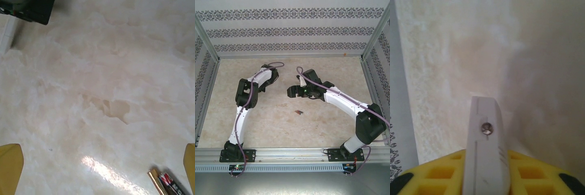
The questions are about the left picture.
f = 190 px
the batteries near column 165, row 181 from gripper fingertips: 150mm
